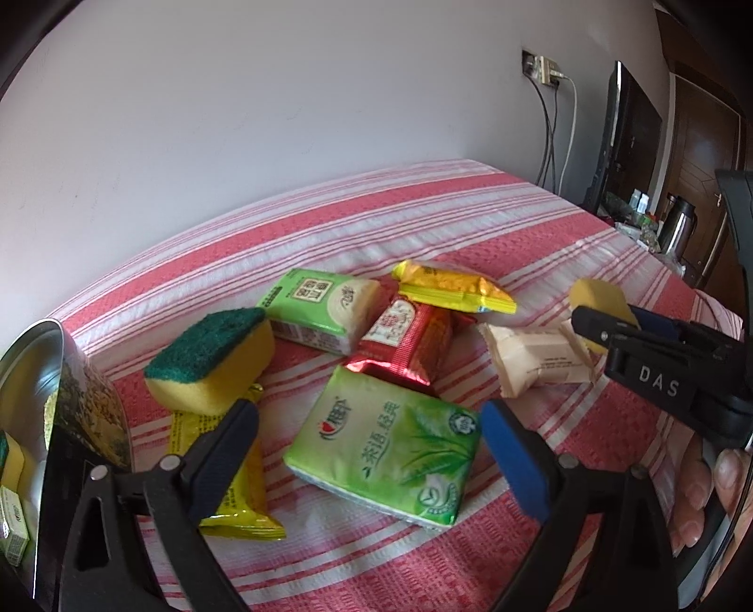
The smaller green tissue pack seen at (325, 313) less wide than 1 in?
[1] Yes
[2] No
2
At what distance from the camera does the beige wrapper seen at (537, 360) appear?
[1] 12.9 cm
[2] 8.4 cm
1
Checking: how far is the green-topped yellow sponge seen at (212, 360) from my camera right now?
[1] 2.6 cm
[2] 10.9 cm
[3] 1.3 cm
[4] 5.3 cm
2
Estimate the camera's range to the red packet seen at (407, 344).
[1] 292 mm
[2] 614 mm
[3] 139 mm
3
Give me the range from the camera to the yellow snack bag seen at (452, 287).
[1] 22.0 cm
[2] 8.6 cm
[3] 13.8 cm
3
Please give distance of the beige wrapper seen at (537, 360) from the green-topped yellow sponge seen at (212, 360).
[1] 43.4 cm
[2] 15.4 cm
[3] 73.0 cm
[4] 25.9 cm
2
